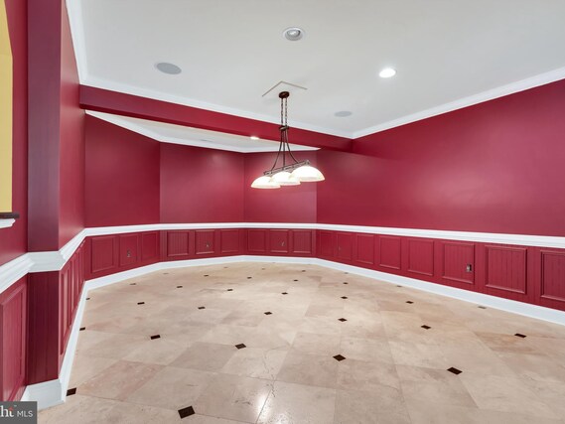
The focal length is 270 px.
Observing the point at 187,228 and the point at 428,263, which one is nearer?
the point at 428,263

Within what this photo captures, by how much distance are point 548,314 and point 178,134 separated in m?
7.25

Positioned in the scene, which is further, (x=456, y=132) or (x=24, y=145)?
(x=456, y=132)

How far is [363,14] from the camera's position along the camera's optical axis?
245 cm

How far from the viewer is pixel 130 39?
285 cm

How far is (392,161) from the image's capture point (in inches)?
212

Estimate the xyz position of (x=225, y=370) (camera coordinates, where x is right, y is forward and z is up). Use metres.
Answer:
(-0.50, 2.36, -1.40)

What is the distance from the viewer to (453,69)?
336cm

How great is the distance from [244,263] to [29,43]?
5.81 m

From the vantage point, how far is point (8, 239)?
157cm

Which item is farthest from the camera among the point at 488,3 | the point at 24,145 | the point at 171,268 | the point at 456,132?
the point at 171,268

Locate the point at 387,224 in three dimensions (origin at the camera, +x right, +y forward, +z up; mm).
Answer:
(2196, 5513, -269)

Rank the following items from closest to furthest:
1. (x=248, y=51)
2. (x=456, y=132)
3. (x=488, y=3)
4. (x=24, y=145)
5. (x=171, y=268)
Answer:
(x=24, y=145) < (x=488, y=3) < (x=248, y=51) < (x=456, y=132) < (x=171, y=268)

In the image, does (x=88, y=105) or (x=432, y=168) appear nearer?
(x=88, y=105)

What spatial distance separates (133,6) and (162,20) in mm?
247

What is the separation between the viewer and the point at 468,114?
13.9ft

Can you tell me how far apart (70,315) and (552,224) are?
19.1 ft

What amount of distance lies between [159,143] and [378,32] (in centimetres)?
537

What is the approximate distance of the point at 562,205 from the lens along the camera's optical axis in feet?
11.1

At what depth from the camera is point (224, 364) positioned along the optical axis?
8.03 ft

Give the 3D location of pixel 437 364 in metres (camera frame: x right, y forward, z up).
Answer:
(1.42, 2.43, -1.40)

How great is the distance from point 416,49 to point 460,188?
8.07ft

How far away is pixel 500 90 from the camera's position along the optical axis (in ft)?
12.7
